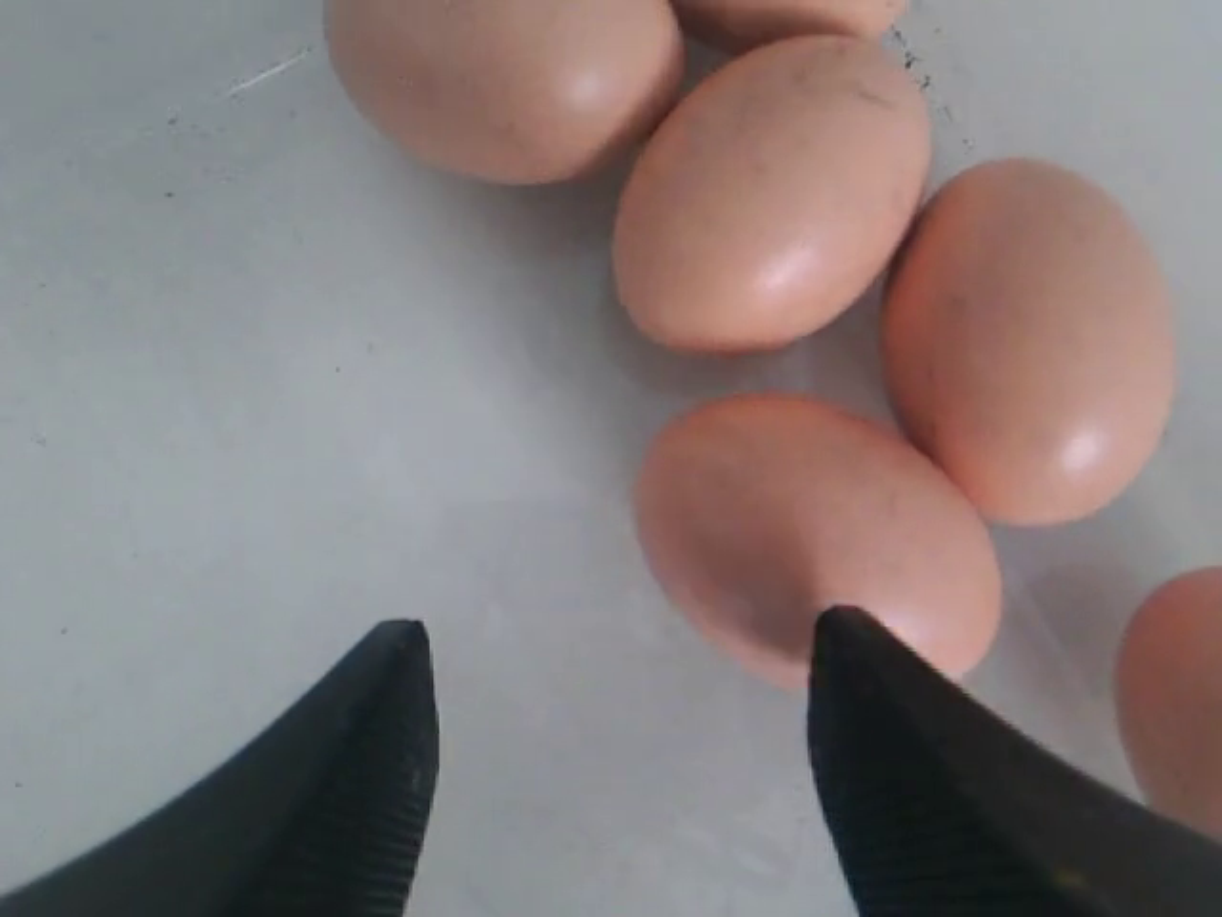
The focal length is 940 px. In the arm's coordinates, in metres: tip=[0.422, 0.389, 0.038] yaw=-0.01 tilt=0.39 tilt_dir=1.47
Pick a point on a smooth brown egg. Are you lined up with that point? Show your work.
Smooth brown egg: pixel (1169, 669)
Where the gripper would land: (599, 610)
Error right in the picture: about 0.085 m
Error up in the picture: about -0.001 m
Picture right, in the arm's axes = (cos(yaw), sin(yaw)) = (cos(-0.01), sin(-0.01)) = (1.000, -0.010)
Picture up, in the arm's axes = (-sin(yaw), cos(yaw)) = (0.010, 1.000)
Move = error right * picture right + error up * picture up = 0.085 * (1.000, -0.010) + (-0.001) * (0.010, 1.000) = (0.085, -0.002) m
New position = tip + move = (0.422, 0.389) + (0.085, -0.002) = (0.507, 0.387) m
Distance to move = sqrt(0.085^2 + (-0.002)^2) = 0.085 m
Lined up (within 0.02 m)? 0.085 >= 0.02, so no
